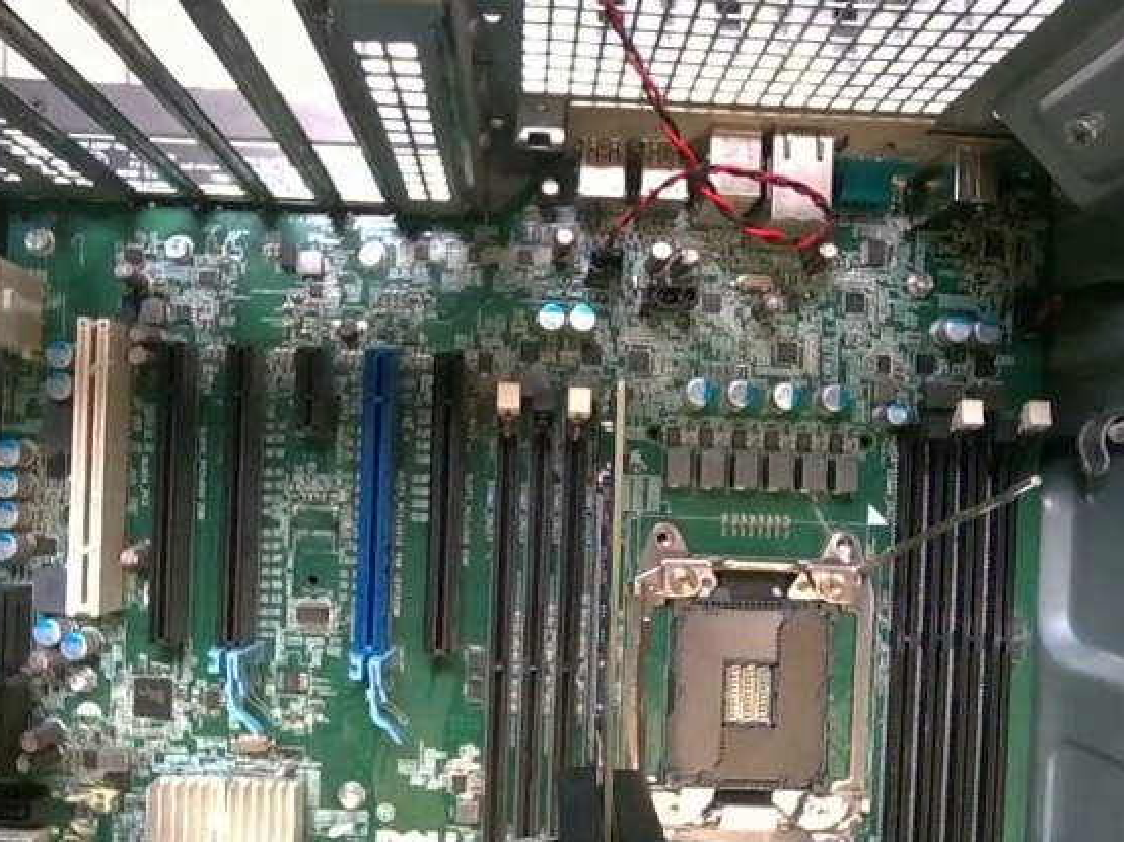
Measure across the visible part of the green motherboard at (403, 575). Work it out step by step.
Actual size: about 31.7 cm
Edge pixels: (9, 579), (1033, 570)
Size in the image = sqrt((1033 - 9)^2 + (579 - 570)^2) = 1024 px
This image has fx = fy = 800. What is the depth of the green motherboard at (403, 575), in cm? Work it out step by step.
Distance from the camera = focal length * actual size / size in the image = 800 * 31.7 / 1024 = 24.8 cm
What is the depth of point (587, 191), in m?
0.231
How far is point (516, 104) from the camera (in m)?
0.214
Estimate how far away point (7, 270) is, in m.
0.222
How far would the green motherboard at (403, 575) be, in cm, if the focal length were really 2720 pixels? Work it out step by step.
Distance from the camera = focal length * actual size / size in the image = 2720 * 31.7 / 1024 = 84.2 cm
